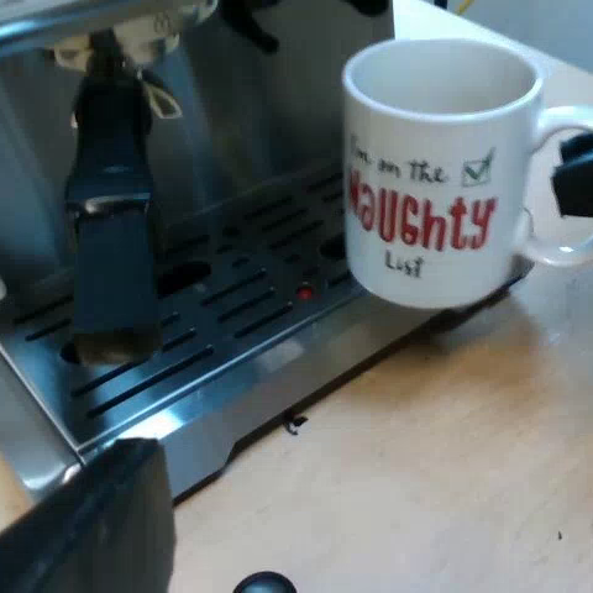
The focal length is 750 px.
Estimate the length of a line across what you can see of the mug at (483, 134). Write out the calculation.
Real size ≈ 11.1 cm
Edges: (482, 42), (485, 295)
Apparent size = √((485 - 482)² + (295 - 42)²) = 253 px
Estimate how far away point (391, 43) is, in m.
0.33
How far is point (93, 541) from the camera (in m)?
0.09
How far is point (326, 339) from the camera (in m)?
0.38
